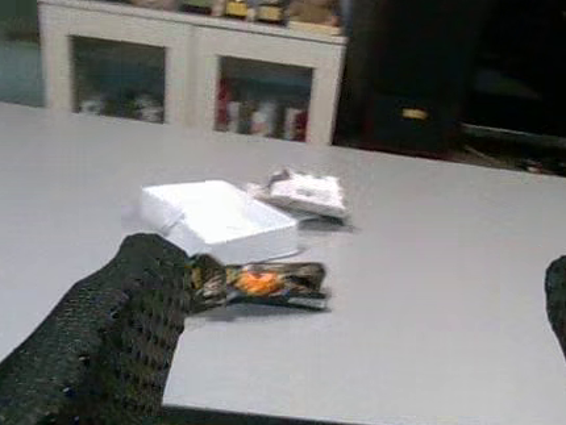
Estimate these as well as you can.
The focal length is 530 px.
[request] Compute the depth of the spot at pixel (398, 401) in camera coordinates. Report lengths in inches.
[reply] 12.9 inches or so.
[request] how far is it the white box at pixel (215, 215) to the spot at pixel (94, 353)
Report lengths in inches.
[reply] I'd say 20.6 inches.
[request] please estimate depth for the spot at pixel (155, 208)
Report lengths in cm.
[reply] Looks like 53.2 centimetres.
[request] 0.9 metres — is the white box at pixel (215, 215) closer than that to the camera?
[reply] yes
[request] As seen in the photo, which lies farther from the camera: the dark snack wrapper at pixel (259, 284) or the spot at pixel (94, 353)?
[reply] The dark snack wrapper at pixel (259, 284) sits farther back.
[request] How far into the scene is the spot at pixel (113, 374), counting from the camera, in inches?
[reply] That's 2.8 inches.
